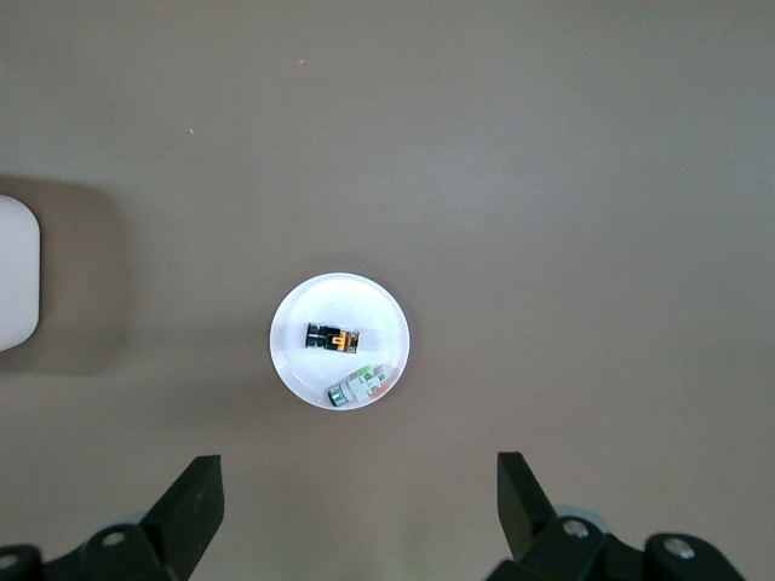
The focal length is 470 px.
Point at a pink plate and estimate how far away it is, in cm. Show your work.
Position in the image: (297, 363)
Edge pixels: (271, 334), (408, 349)
Size in pixels = √((408 − 271)² + (349 − 334)²) = 138 px
Real size ≈ 18.4 cm
Distance = focal length × real size ÷ size in pixels = 470 × 18.4 ÷ 138 = 62.7 cm
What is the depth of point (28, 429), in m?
0.642
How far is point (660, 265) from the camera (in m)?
0.641
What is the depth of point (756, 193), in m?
0.633
